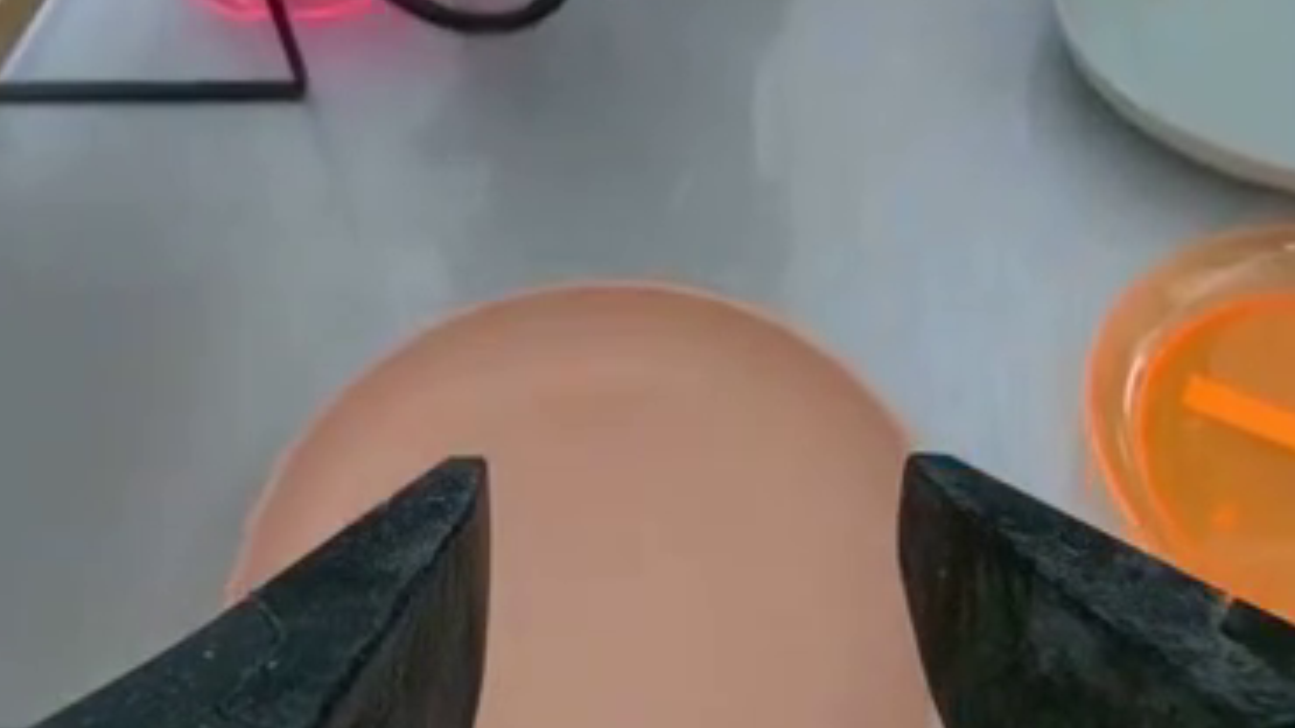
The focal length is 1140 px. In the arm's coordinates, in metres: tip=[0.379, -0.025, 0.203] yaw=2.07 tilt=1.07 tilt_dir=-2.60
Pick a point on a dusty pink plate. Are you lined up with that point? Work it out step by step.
Dusty pink plate: pixel (589, 558)
Spot straight below the gripper: below the picture
Gap right in the picture ≈ -0.028 m
Gap up in the picture ≈ 0.114 m
Picture right, in the arm's axes = (cos(yaw), sin(yaw)) = (cos(2.07), sin(2.07)) = (-0.479, 0.878)
Picture up, in the arm's axes = (-sin(yaw), cos(yaw)) = (-0.878, -0.479)
Move = gap right × picture right + gap up × picture up = -0.028 × (-0.479, 0.878) + 0.114 × (-0.878, -0.479) = (-0.087, -0.079) m
Goal = tip + move = (0.379, -0.025) + (-0.087, -0.079) = (0.292, -0.104) m
Distance to move = √((-0.087)² + (-0.079)²) = 0.118 m
Lined up (within 0.02 m)? 0.118 ≥ 0.02, so no
